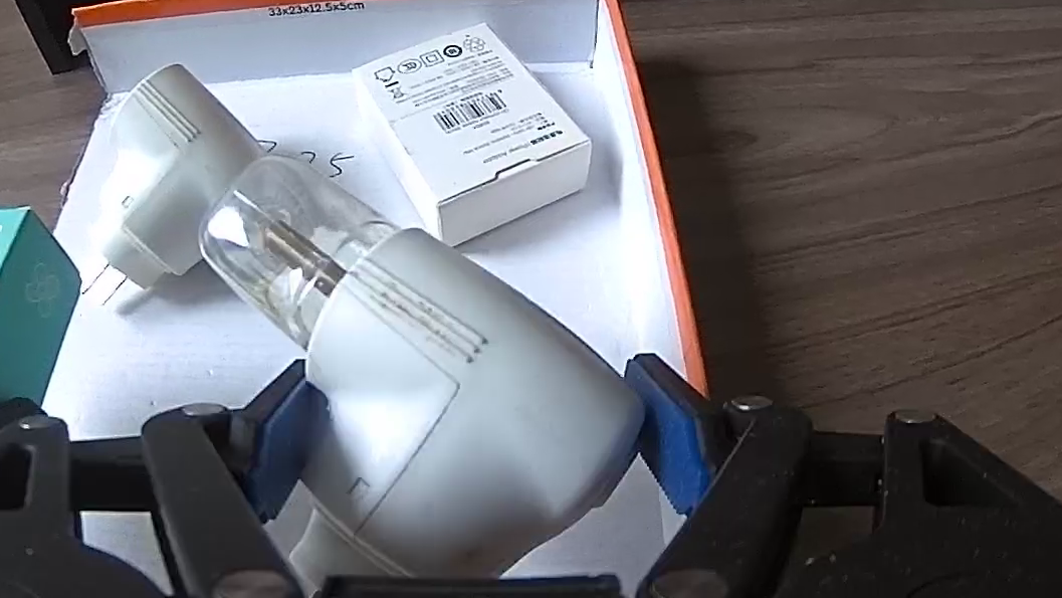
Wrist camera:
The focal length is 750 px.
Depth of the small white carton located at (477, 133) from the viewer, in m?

Somewhere near 0.255 m.

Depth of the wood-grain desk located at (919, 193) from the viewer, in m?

Somewhere near 0.264 m.

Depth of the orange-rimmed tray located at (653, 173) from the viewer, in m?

Somewhere near 0.213 m.

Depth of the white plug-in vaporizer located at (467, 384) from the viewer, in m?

Somewhere near 0.108 m.

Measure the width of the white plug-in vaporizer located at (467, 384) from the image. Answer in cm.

Approximately 4.7 cm.

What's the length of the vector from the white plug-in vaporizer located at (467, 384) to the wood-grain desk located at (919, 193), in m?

About 0.241 m, straight-line.

